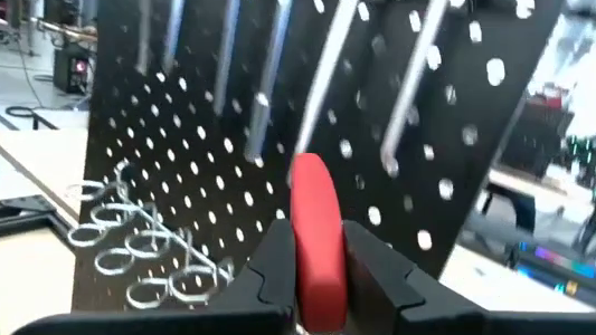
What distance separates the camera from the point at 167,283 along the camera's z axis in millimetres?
254

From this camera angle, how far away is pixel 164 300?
0.837 ft

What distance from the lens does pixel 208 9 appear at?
0.730 feet

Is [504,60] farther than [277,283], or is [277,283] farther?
[504,60]

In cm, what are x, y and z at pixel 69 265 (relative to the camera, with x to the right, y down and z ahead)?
(-32.5, 13.9, 49.9)

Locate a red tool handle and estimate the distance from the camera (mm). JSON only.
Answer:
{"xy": [318, 242], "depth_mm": 91}

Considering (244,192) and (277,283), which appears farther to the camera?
(244,192)

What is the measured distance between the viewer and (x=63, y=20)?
4249mm

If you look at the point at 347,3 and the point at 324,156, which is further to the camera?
the point at 324,156

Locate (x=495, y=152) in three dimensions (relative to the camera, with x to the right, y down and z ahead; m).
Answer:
(0.079, -0.006, 0.145)

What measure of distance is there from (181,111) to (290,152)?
9.3 centimetres

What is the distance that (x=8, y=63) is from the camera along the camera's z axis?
14.816ft

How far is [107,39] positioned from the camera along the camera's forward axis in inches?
11.08

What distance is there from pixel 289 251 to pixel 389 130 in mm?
91

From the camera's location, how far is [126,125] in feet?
0.92

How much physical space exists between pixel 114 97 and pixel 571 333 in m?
0.31

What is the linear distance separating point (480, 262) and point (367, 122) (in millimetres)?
915

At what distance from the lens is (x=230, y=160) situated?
0.741 feet
